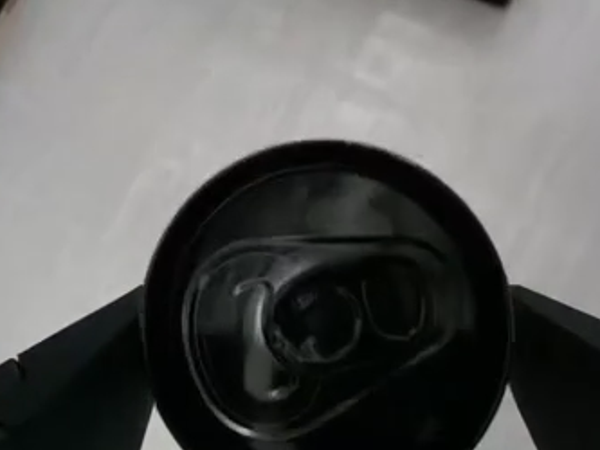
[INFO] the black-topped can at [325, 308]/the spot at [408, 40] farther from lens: The spot at [408, 40].
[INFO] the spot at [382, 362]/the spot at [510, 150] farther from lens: The spot at [510, 150].
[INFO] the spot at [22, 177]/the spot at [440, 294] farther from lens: The spot at [22, 177].
